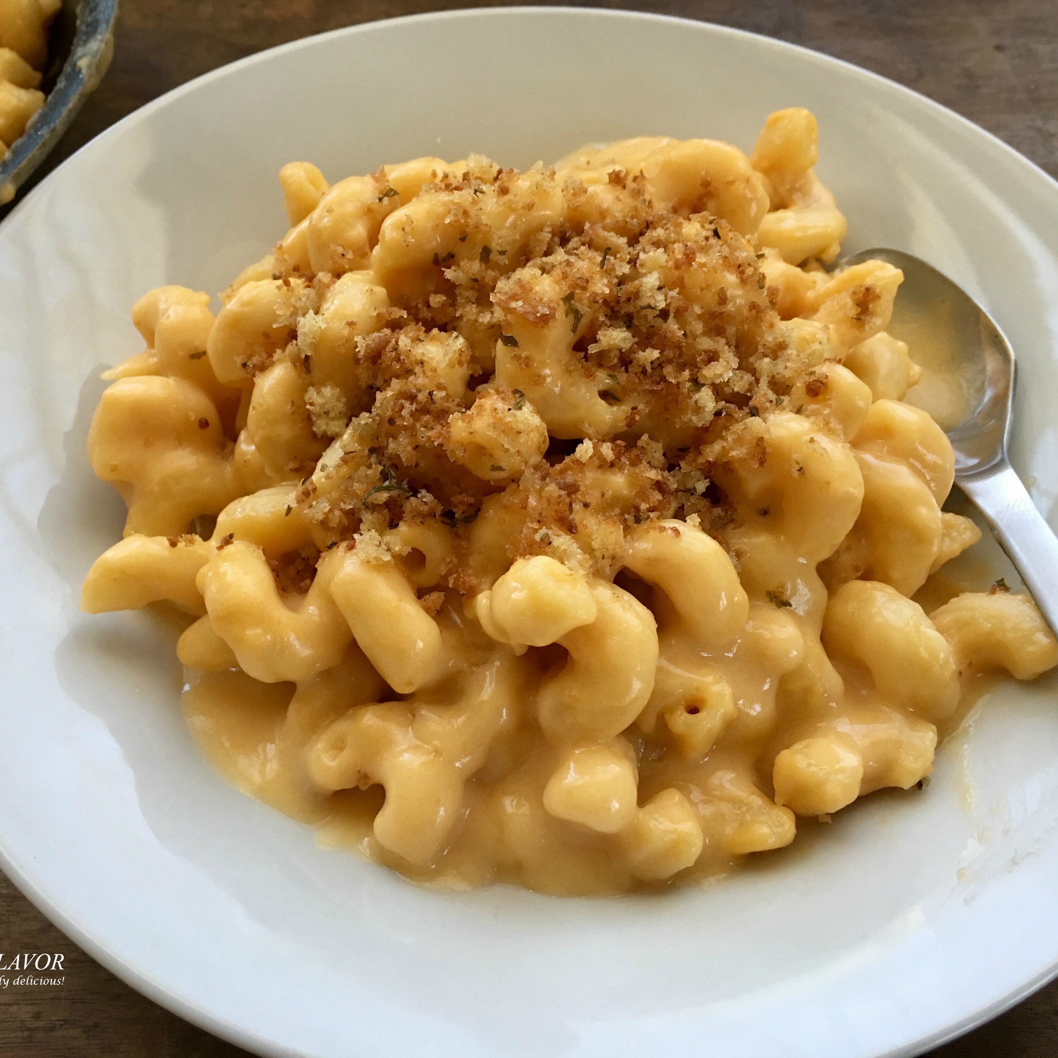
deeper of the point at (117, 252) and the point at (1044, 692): point at (117, 252)
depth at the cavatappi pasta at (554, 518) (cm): 20.8
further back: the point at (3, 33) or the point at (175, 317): point at (3, 33)
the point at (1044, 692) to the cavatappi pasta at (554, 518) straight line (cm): 7.6
